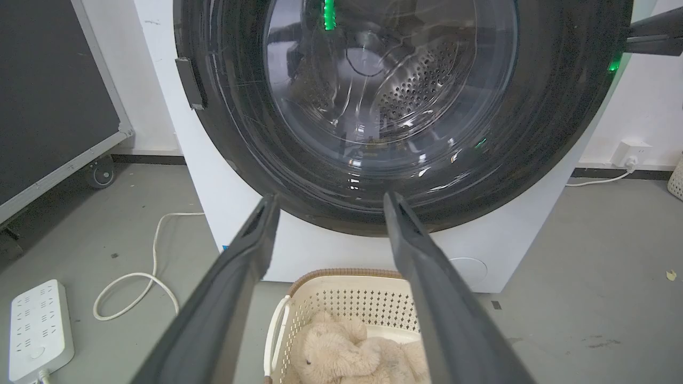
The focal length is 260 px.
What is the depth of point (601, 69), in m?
0.261
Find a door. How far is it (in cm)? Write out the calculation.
Pixel: (560, 133)
Edge pixels: (201, 118), (586, 118)
Size in pixels = 586 - 201 = 385 px
Actual size: about 47.3 cm
Distance = focal length * actual size / size in pixels = 260 * 47.3 / 385 = 31.9 cm
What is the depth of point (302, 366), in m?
0.391
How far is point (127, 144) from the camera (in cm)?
108.6
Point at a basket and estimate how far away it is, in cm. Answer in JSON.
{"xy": [347, 272], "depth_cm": 46.7}
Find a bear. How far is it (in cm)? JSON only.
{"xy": [342, 351], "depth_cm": 37.7}
